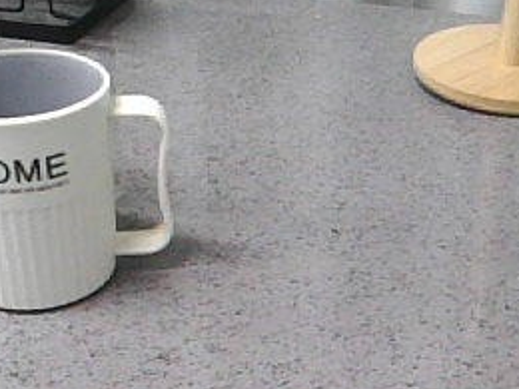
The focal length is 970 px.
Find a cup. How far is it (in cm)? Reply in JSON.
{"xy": [16, 120], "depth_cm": 36.3}
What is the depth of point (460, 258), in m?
0.455
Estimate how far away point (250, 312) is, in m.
0.422
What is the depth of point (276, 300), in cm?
42.9
